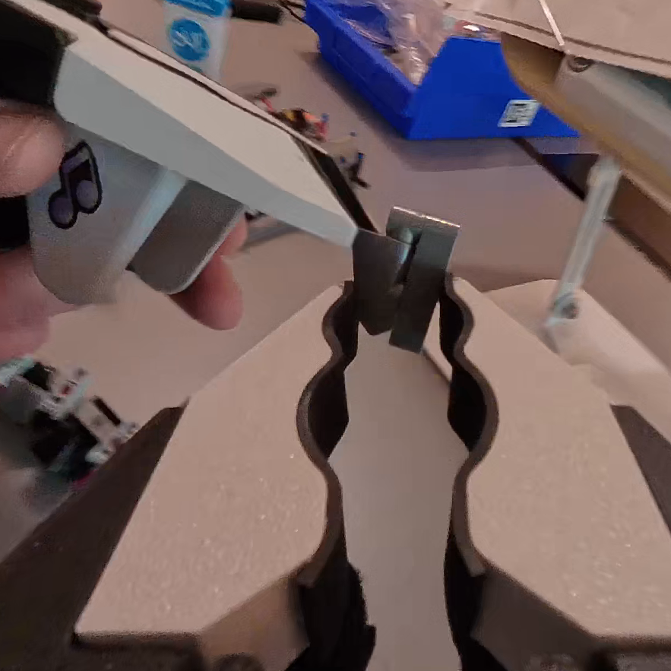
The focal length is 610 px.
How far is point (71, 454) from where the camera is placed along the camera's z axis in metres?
0.258

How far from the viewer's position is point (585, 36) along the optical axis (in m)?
0.266

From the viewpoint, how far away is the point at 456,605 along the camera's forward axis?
25.6 cm

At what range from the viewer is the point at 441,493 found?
0.302 metres

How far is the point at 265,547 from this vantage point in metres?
0.073

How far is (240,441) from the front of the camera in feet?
0.291

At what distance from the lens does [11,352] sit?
19.5cm

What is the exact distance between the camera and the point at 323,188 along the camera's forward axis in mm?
132

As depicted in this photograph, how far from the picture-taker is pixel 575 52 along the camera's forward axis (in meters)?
0.264

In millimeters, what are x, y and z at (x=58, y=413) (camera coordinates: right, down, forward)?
(-110, 31, 262)
